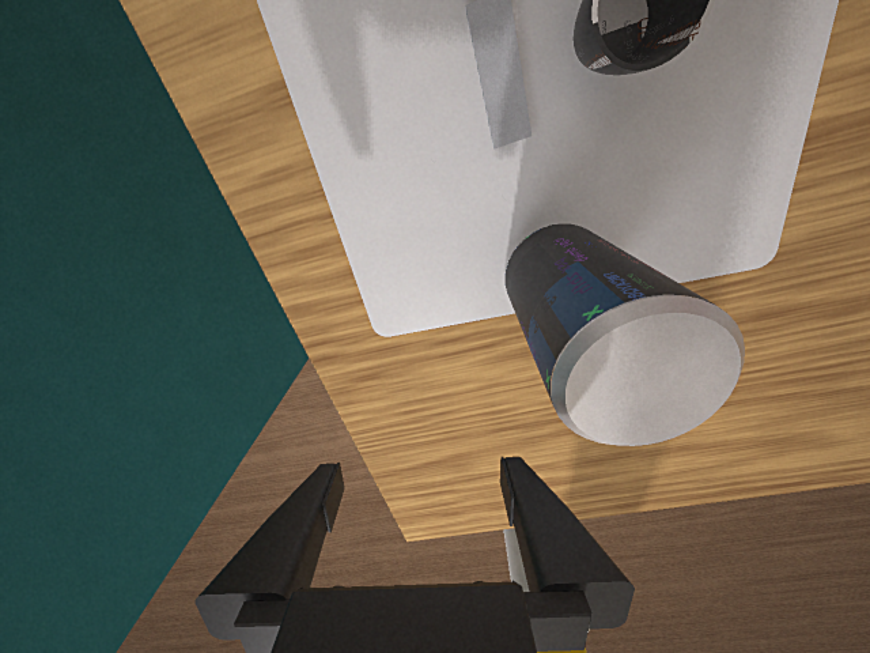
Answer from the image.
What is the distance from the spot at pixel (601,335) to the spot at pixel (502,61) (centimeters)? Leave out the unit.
15.1
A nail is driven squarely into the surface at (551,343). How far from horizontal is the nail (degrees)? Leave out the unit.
0
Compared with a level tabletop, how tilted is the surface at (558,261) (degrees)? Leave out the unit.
90
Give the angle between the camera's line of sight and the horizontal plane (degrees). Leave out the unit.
62
